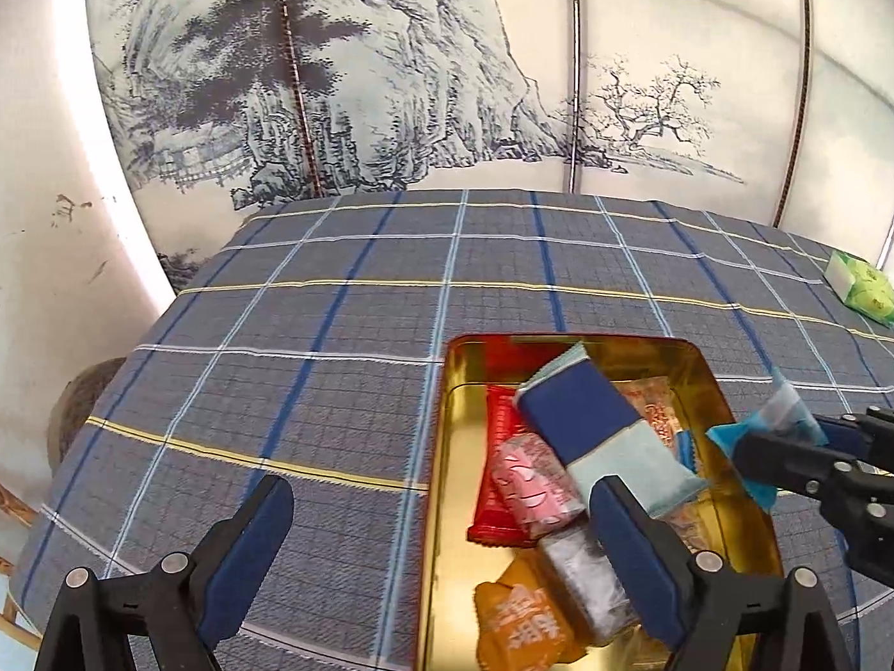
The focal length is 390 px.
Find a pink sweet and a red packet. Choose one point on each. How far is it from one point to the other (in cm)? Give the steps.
Pink sweet: at (532, 486), depth: about 17.9 cm
Red packet: at (500, 448), depth: about 19.4 cm
Gap in the image plane: about 2.1 cm
Depth gap = 19.4 - 17.9 = 1.5 cm
Distance = sqrt(gap in the image plane^2 + depth gap^2) = sqrt(2.1^2 + 1.5^2) = 2.6 cm
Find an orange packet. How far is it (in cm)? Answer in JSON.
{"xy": [522, 634], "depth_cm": 13.4}
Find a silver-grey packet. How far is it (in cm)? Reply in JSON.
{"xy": [586, 576], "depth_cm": 15.6}
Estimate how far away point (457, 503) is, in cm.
22.0
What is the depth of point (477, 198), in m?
0.55
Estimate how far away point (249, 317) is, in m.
0.37
